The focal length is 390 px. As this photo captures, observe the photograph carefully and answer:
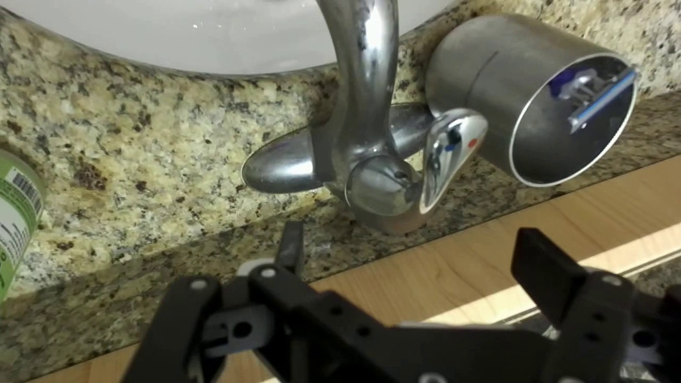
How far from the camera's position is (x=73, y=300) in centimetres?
28.1

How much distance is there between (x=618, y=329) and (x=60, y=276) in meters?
0.344

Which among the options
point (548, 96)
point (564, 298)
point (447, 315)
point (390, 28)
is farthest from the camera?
point (447, 315)

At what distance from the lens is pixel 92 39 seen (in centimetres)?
22.7

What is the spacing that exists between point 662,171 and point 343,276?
26.2 cm

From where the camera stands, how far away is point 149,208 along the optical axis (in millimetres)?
287

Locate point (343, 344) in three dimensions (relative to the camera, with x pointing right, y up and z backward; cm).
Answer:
(0.1, -3.1, -8.1)

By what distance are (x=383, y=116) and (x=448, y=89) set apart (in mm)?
56

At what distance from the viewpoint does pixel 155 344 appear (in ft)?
0.279

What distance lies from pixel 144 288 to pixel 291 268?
0.677ft

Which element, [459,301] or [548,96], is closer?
[548,96]

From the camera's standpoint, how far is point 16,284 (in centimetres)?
28.6

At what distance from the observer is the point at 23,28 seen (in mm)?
207

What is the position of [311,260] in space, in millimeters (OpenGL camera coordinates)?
(-21, -48, -281)

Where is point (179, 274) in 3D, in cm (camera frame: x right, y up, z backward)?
(-11.9, -6.0, -28.9)

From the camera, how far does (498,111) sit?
213mm

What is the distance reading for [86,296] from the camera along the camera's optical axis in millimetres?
283

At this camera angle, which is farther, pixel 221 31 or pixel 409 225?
pixel 221 31

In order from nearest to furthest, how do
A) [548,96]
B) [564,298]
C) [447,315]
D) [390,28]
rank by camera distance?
[564,298] < [390,28] < [548,96] < [447,315]

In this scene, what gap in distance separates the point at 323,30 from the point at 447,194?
0.159m

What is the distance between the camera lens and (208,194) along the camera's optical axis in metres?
0.297

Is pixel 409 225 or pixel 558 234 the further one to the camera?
pixel 558 234

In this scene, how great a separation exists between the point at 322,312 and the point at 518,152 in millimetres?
199
